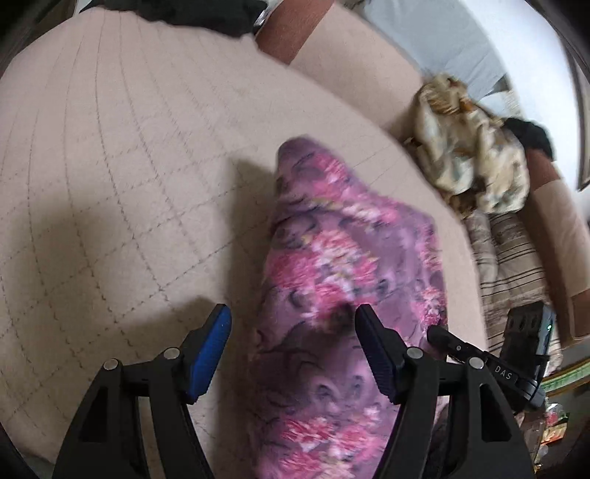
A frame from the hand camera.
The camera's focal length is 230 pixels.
Q: Under 2.9 centimetres from the camera, the point at x=200, y=377? (Y/N)
A: N.
Q: Let me know the depth of the point at x=203, y=194. Use a full sentence.
A: The point at x=203, y=194 has a depth from the camera of 15.3 centimetres.
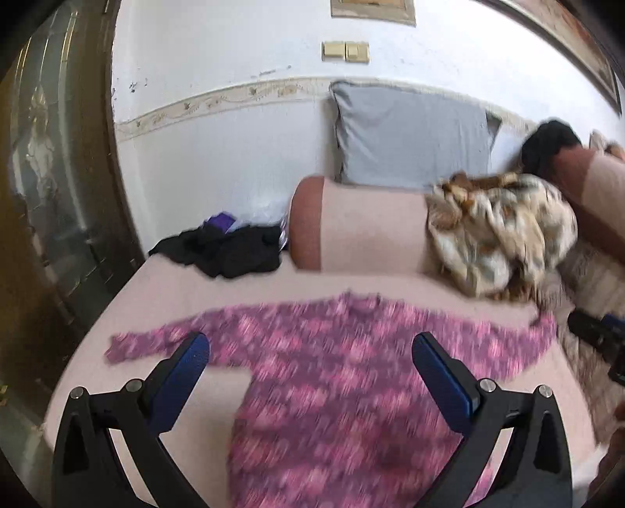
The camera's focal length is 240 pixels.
Q: Under 30 centimetres from the camera, the point at x=417, y=168? (Y/N)
A: N.
Q: Let me know the depth of the point at x=249, y=91. Use a full sentence.
A: The point at x=249, y=91 has a depth from the camera of 69.1 centimetres.
